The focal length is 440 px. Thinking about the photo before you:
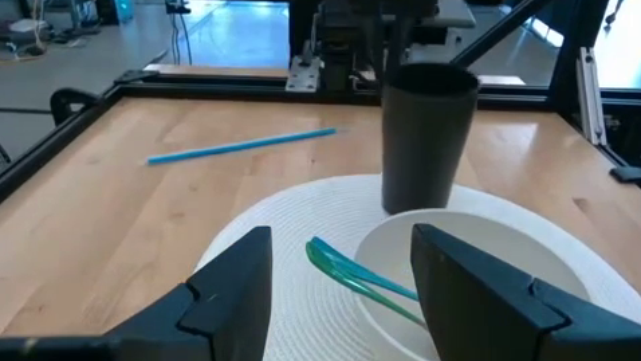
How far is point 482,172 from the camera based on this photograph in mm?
543

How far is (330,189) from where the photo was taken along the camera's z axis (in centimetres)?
49.5

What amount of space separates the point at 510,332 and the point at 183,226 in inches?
15.82

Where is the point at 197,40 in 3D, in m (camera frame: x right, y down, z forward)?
(-1.047, -1.187, 3.603)

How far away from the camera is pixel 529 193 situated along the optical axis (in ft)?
1.66

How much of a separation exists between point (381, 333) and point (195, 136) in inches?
17.25

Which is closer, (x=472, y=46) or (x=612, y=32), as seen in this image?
(x=472, y=46)

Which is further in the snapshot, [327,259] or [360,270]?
[360,270]

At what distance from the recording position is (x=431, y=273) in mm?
95

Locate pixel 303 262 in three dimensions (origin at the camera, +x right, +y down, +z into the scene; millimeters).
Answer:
(-16, 73, 394)

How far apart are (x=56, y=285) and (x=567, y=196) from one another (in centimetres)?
52.8

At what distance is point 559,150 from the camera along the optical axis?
59.7cm

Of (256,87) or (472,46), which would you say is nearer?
(472,46)

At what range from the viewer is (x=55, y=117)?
25.68 inches

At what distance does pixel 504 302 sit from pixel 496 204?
1.454 feet

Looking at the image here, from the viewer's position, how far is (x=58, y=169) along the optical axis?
512 mm

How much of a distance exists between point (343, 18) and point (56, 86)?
3.06 meters

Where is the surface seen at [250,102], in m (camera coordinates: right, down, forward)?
(-0.117, -0.129, 0.709)

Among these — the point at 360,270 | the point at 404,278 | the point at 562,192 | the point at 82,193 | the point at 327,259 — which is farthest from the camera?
the point at 562,192

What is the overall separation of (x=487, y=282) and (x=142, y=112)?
0.68 meters

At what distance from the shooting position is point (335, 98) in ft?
2.34

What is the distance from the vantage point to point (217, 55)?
10.586 feet

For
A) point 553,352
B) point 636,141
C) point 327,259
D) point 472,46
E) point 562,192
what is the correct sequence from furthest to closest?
point 636,141
point 472,46
point 562,192
point 327,259
point 553,352
